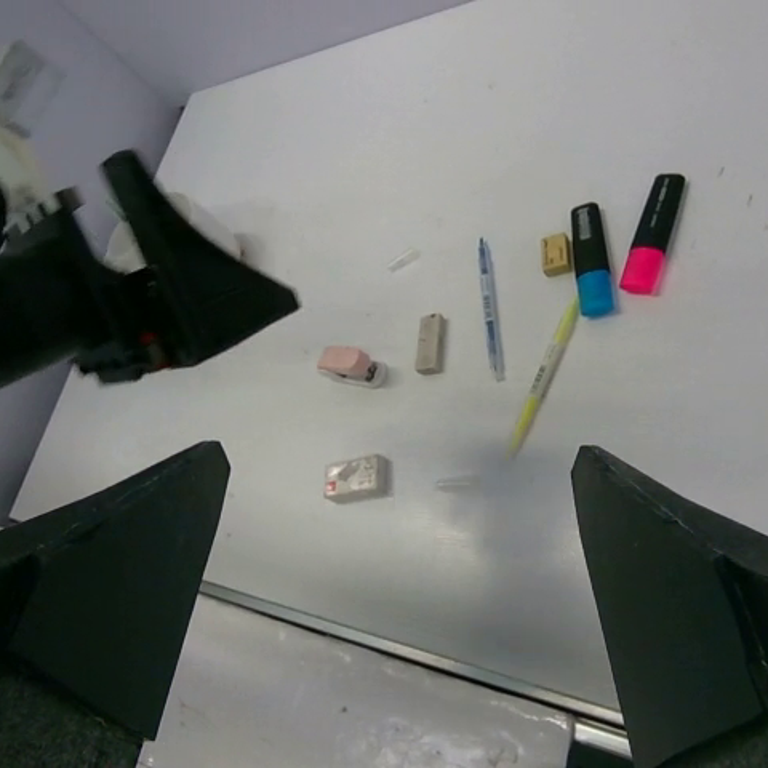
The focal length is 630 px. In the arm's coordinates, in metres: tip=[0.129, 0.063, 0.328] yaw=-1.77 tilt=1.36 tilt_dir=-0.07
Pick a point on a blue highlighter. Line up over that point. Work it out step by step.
Blue highlighter: at (596, 296)
Going straight down, the gripper lands at: (670, 602)
Gap right in the image ≈ -0.017 m
Gap up in the image ≈ 0.224 m
Image right, in the arm's axes = (cos(yaw), sin(yaw)) = (cos(-1.77), sin(-1.77)) = (-0.198, -0.980)
Image up, in the arm's axes = (-sin(yaw), cos(yaw)) = (0.980, -0.198)
Move = gap right × image right + gap up × image up = -0.017 × (-0.198, -0.980) + 0.224 × (0.980, -0.198) = (0.223, -0.028) m
New position = tip + move = (0.129, 0.063) + (0.223, -0.028) = (0.352, 0.035) m
Length of the move = √(0.223² + (-0.028)²) = 0.225 m
Lined up before the move (within 0.02 m)? 0.225 ≥ 0.02, so no
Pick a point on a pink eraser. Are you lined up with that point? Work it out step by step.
Pink eraser: at (344, 360)
Going straight down, the gripper lands at: (670, 602)
Gap right in the image ≈ -0.235 m
Gap up in the image ≈ 0.213 m
Image right, in the arm's axes = (cos(yaw), sin(yaw)) = (cos(-1.77), sin(-1.77)) = (-0.198, -0.980)
Image up, in the arm's axes = (-sin(yaw), cos(yaw)) = (0.980, -0.198)
Move = gap right × image right + gap up × image up = -0.235 × (-0.198, -0.980) + 0.213 × (0.980, -0.198) = (0.255, 0.188) m
New position = tip + move = (0.129, 0.063) + (0.255, 0.188) = (0.384, 0.251) m
Length of the move = √(0.255² + 0.188²) = 0.317 m
Lined up (within 0.02 m)? 0.317 ≥ 0.02, so no
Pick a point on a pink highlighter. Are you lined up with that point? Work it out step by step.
Pink highlighter: at (647, 263)
Going straight down, the gripper lands at: (670, 602)
Gap right in the image ≈ 0.025 m, ignoring height (the point only appears left of the landing spot because of the viewpoint)
Gap up in the image ≈ 0.242 m
Image right, in the arm's axes = (cos(yaw), sin(yaw)) = (cos(-1.77), sin(-1.77)) = (-0.198, -0.980)
Image up, in the arm's axes = (-sin(yaw), cos(yaw)) = (0.980, -0.198)
Move = gap right × image right + gap up × image up = 0.025 × (-0.198, -0.980) + 0.242 × (0.980, -0.198) = (0.232, -0.072) m
New position = tip + move = (0.129, 0.063) + (0.232, -0.072) = (0.361, -0.009) m
Length of the move = √(0.232² + (-0.072)²) = 0.243 m
Lined up (within 0.02 m)? 0.243 ≥ 0.02, so no
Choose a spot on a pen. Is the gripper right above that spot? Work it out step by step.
Pen: at (564, 328)
Going straight down, the gripper lands at: (670, 602)
Gap right in the image ≈ -0.046 m
Gap up in the image ≈ 0.209 m
Image right, in the arm's axes = (cos(yaw), sin(yaw)) = (cos(-1.77), sin(-1.77)) = (-0.198, -0.980)
Image up, in the arm's axes = (-sin(yaw), cos(yaw)) = (0.980, -0.198)
Move = gap right × image right + gap up × image up = -0.046 × (-0.198, -0.980) + 0.209 × (0.980, -0.198) = (0.214, 0.004) m
New position = tip + move = (0.129, 0.063) + (0.214, 0.004) = (0.343, 0.067) m
Length of the move = √(0.214² + 0.004²) = 0.214 m
Lined up (within 0.02 m)? 0.214 ≥ 0.02, so no
